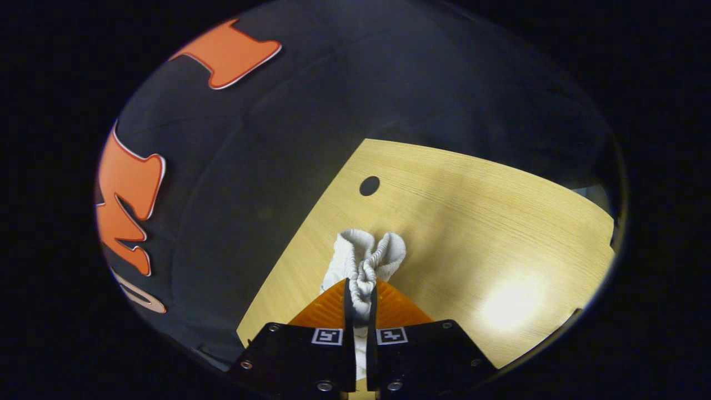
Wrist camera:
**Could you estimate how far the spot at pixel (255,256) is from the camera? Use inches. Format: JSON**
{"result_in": 16.8}

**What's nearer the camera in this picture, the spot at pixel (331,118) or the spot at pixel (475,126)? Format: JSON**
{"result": "spot at pixel (331,118)"}

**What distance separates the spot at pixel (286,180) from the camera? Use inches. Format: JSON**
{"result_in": 15.1}

